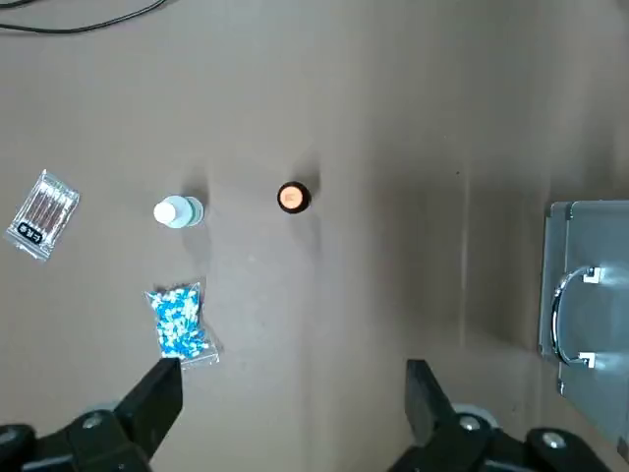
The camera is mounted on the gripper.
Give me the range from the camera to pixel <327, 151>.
59.2 centimetres.

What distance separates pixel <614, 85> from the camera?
57.2 centimetres.

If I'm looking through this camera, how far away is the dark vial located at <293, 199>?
51.0 centimetres.

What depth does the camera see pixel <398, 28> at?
57.1 centimetres.

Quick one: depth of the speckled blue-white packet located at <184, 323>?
61.6 centimetres.

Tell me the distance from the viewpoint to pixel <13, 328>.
63.2 centimetres.

